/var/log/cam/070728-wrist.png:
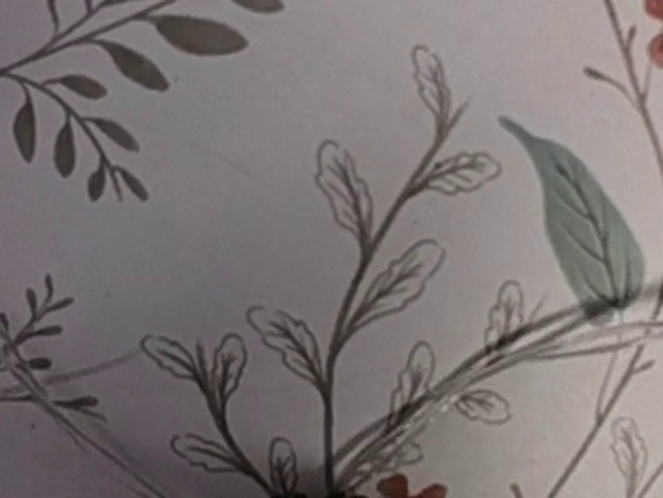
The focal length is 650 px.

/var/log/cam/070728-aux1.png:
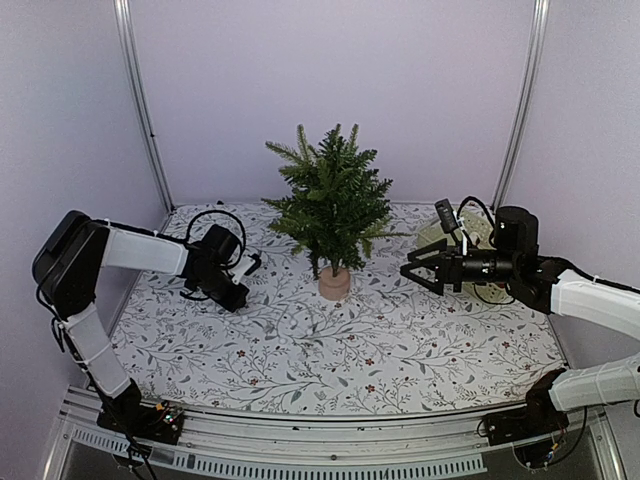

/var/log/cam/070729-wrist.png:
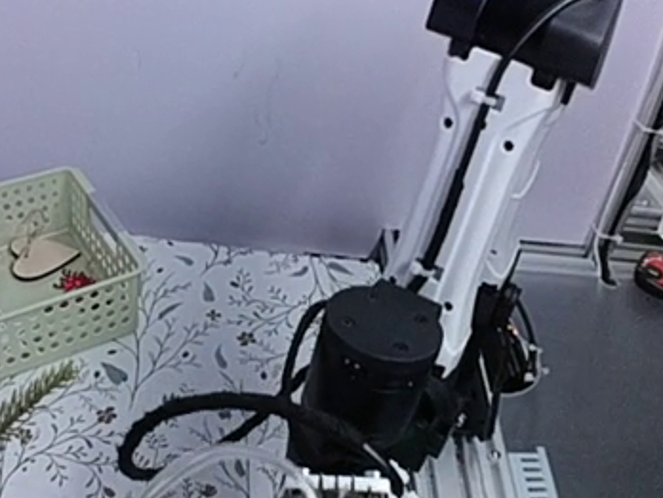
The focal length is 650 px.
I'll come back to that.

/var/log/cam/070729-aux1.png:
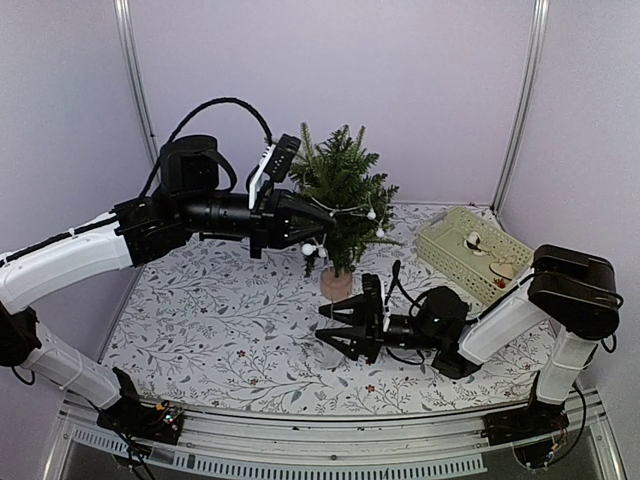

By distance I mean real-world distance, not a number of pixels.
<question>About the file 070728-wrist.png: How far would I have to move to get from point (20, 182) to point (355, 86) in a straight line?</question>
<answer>About 54 millimeters.</answer>
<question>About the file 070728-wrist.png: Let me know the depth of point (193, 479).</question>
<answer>Estimated at 99 millimeters.</answer>
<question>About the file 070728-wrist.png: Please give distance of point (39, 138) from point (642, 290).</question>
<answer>Approximately 97 millimeters.</answer>
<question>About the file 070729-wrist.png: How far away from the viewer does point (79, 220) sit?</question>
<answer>692 millimeters.</answer>
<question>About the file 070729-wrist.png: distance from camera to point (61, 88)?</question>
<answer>It's roughly 694 millimeters from the lens.</answer>
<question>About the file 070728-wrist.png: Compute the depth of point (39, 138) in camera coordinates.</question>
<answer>About 92 millimeters from the camera.</answer>
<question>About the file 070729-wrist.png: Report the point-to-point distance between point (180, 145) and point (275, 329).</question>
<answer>251 millimeters</answer>
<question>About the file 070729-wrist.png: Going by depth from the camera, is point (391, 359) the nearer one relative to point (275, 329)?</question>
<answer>Yes</answer>
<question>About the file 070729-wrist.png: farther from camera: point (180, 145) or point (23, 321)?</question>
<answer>Point (180, 145) is the more distant one.</answer>
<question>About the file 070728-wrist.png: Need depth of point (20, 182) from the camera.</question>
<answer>93 millimeters, roughly.</answer>
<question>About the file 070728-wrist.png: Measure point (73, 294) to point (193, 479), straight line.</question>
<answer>About 35 millimeters, straight-line.</answer>
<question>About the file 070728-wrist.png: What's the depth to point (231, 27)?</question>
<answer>Close to 90 millimeters.</answer>
